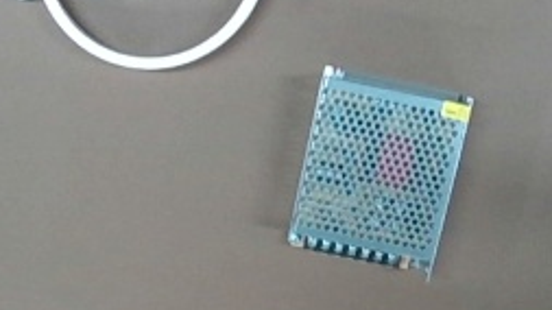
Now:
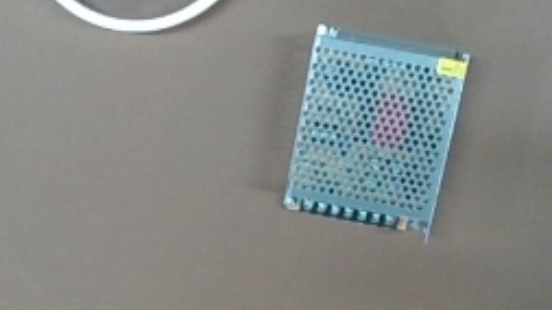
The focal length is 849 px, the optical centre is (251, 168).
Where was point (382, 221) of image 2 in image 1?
[385, 260]
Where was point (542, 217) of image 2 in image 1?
[541, 258]
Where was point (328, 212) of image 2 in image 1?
[331, 250]
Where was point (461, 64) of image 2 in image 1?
[465, 107]
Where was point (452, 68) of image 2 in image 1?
[456, 111]
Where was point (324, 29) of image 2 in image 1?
[330, 70]
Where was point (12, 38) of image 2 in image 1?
[24, 72]
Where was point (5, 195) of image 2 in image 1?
[12, 226]
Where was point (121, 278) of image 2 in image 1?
out of view
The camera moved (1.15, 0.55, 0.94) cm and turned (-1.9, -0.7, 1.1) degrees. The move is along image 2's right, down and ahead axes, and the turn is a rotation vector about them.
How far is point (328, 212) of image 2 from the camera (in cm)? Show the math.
Match in image 1: (331, 250)
Lens distortion: small
Corrected for the turn = (331, 250) rotated by (1.9, 0.7, -1.1) degrees = (343, 220)
Parallax in x = 343 - 328 = 15 px
Pixels from centre = 343 - 251 = 92 px
Depth = (focal length * move right - pixels from centre * move ahead) / parallax = (849 * 1.15 - 92 * 0.94) / 15 = (976.35 - 86.48) / 15 = 889.87 / 15 = 59.3 cm
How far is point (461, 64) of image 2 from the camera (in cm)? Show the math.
Match in image 1: (465, 107)
Lens distortion: small
Corrected for the turn = (465, 107) rotated by (1.9, 0.7, -1.1) degrees = (475, 74)
Parallax in x = 475 - 461 = 14 px
Pixels from centre = 475 - 251 = 224 px
Depth = (focal length * move right - pixels from centre * move ahead) / parallax = (849 * 1.15 - 224 * 0.94) / 14 = (976.35 - 210.56) / 14 = 765.79 / 14 = 54.7 cm
